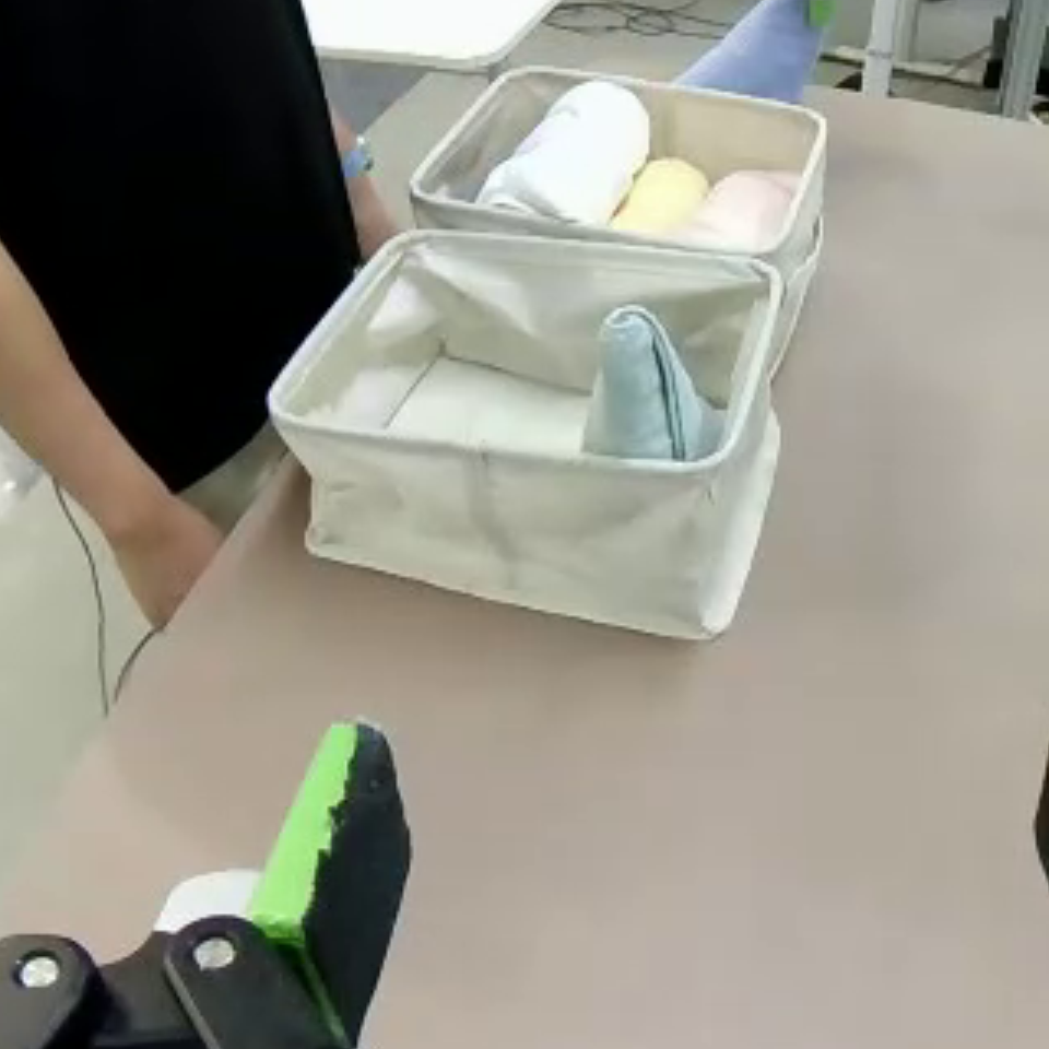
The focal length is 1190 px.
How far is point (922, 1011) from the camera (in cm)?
52.9
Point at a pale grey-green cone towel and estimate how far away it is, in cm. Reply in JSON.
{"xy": [644, 381], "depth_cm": 61.2}
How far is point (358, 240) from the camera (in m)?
1.04
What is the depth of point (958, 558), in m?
0.76
